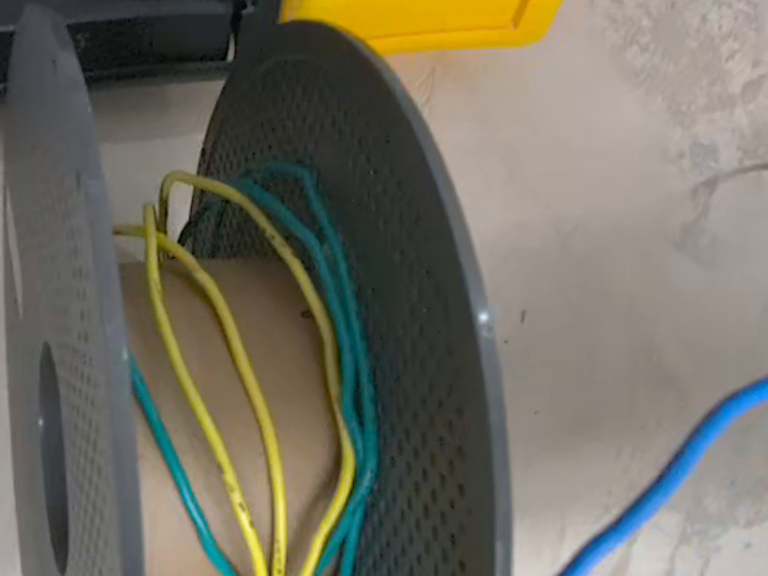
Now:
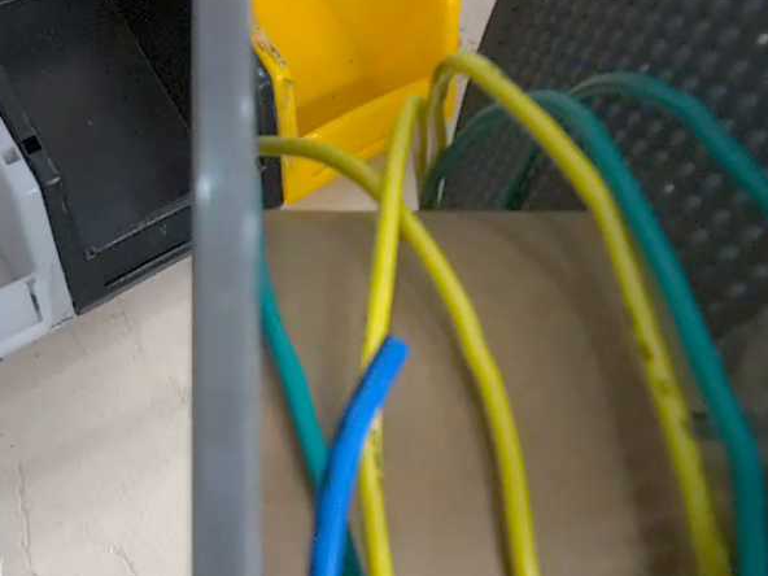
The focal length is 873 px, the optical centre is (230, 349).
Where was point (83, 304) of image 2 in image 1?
out of view
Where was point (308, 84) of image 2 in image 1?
out of view
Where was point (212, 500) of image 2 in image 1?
moved
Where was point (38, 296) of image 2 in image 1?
out of view
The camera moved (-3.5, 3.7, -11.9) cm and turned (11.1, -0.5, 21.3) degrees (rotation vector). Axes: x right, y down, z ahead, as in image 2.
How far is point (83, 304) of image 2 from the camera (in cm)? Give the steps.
Same point in image 1: out of view, so can't triangulate
Depth by eye ≈ 40.0 cm
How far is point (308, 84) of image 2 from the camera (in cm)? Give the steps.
Same point in image 1: out of view, so can't triangulate
Depth by eye ≈ 50.5 cm
